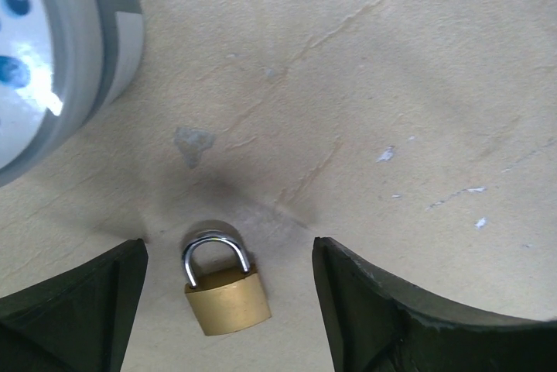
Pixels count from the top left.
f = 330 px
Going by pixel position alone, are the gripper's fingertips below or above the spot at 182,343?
above

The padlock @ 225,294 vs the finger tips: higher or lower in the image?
lower

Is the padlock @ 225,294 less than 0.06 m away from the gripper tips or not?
yes

